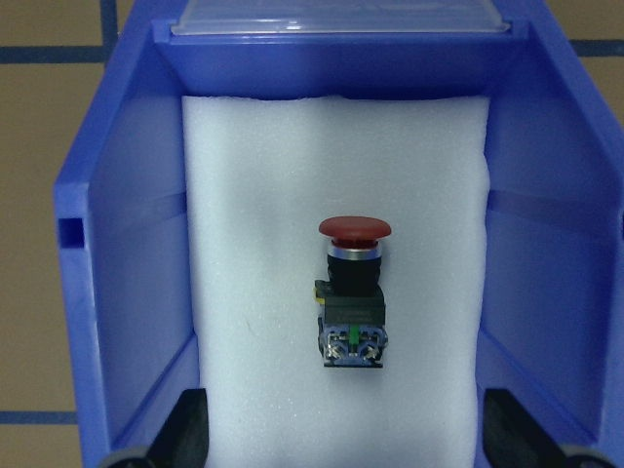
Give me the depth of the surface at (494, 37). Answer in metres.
0.211

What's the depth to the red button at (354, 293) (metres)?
0.242

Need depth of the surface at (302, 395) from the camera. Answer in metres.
0.273

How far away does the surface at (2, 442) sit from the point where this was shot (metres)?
0.304

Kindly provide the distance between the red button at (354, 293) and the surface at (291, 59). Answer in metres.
0.124

